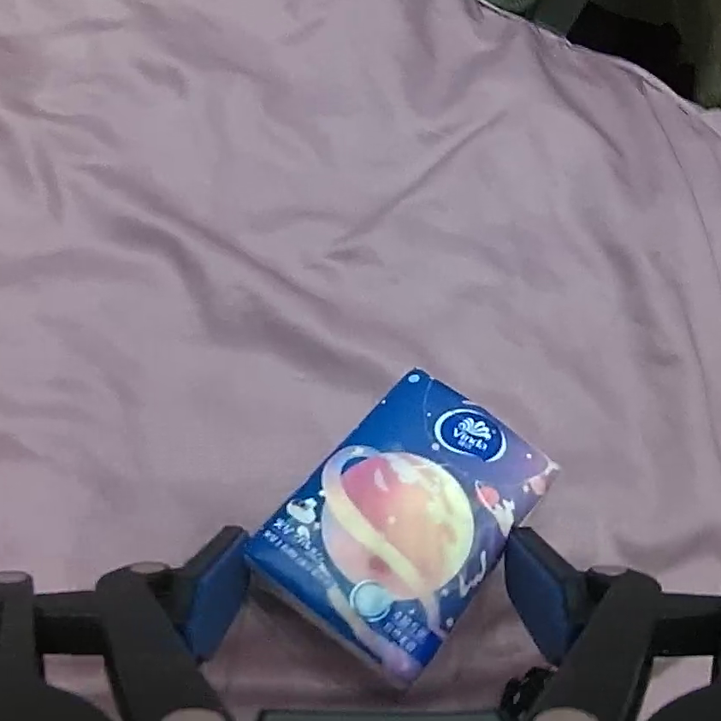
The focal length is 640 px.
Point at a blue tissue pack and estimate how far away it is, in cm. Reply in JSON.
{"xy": [384, 545], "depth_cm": 14.5}
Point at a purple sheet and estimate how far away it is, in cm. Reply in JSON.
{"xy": [79, 217], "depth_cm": 20.2}
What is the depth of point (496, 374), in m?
0.199
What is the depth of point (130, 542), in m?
0.163
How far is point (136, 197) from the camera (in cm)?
20.9
